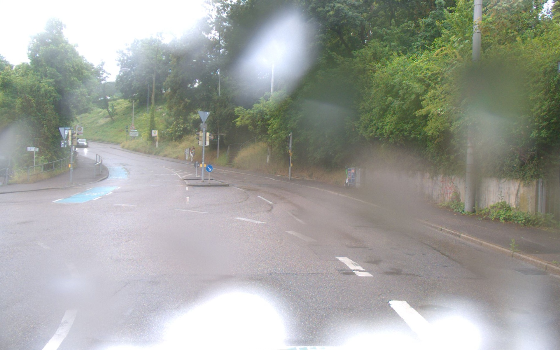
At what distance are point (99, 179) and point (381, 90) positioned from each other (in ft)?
67.1

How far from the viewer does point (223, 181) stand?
103 ft

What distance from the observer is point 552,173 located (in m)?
12.4

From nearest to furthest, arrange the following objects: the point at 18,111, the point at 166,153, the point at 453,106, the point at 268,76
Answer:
the point at 453,106, the point at 18,111, the point at 268,76, the point at 166,153

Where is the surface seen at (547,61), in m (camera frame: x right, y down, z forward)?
(6.09, -2.43, 10.92)

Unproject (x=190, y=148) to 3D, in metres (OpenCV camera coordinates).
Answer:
(-11.83, -2.76, 58.87)

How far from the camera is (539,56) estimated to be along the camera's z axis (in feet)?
35.8

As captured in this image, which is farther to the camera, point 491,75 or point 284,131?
point 284,131

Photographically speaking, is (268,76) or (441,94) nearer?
(441,94)

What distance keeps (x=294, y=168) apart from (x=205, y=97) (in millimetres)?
20294

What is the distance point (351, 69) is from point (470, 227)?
53.2ft

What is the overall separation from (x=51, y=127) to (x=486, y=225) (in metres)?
30.2

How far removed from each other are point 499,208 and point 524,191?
128 centimetres

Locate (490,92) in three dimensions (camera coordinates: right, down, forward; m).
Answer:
(5.90, -2.17, 13.51)

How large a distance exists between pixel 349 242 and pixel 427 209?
23.3 ft

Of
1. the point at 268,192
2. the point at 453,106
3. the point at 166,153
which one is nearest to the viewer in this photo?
the point at 453,106

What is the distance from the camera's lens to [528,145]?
12.7m

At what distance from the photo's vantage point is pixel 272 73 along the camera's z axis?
138 feet

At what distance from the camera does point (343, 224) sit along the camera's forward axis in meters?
12.9

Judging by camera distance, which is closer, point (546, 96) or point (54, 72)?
point (546, 96)

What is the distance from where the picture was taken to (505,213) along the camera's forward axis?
43.6 ft

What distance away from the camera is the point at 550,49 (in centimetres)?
1097

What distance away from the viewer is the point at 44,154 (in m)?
32.8
